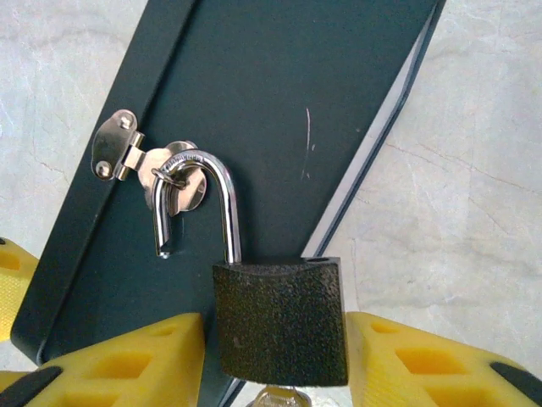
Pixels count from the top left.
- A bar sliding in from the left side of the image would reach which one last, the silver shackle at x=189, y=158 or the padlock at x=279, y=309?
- The padlock.
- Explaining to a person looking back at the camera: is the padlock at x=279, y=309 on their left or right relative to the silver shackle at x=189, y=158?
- Left.
